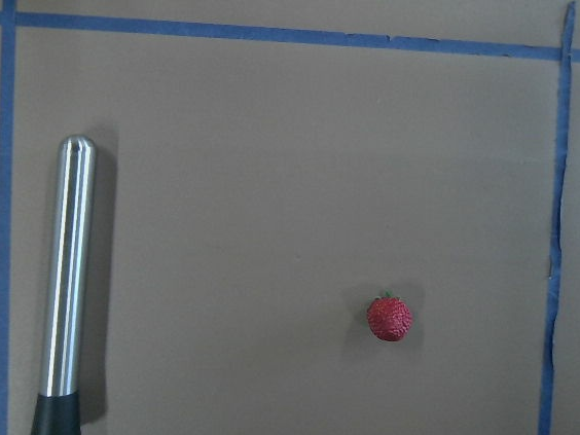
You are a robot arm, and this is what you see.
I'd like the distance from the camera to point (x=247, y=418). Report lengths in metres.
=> 0.348
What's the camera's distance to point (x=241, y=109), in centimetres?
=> 33.9
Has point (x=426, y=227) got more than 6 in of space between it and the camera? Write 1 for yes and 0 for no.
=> 1
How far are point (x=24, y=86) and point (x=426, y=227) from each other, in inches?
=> 11.8
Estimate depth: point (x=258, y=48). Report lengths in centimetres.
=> 33.8
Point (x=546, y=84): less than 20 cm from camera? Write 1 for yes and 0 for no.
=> 0
